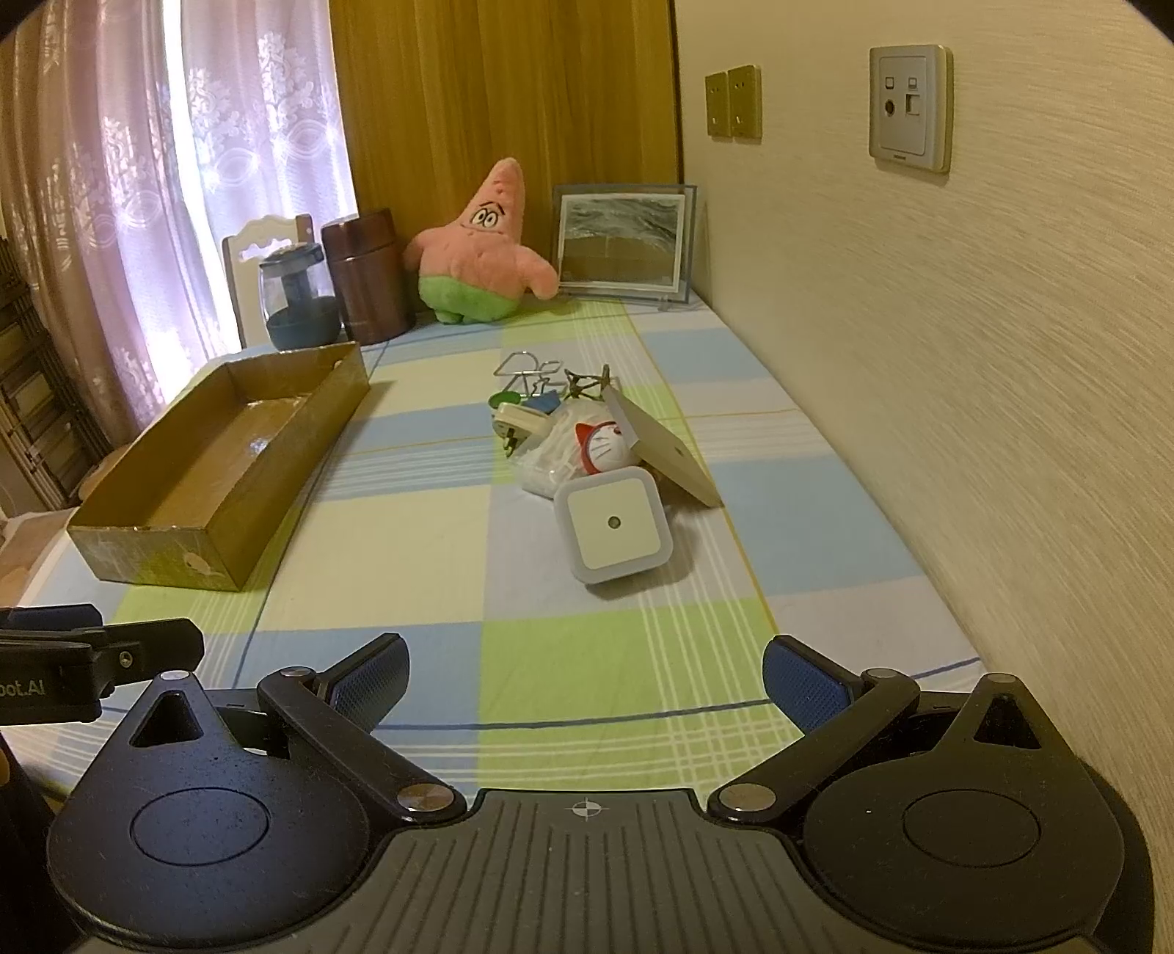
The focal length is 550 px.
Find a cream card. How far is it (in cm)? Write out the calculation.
Pixel: (661, 448)
Endpoints: (607, 407), (719, 495)
Apparent span = sqrt((719 - 607)^2 + (495 - 407)^2) = 142 px
Real span ≈ 10.5 cm
Depth = focal length * real span / apparent span = 550 * 10.5 / 142 = 40.7 cm
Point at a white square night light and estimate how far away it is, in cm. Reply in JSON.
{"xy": [613, 525], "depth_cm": 33.4}
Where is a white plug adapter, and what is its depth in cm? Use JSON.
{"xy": [518, 426], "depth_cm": 44.4}
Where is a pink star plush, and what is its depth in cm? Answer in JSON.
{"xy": [481, 250], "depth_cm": 67.3}
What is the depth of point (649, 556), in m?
0.331
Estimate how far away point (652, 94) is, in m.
0.648
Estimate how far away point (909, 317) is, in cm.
30.6
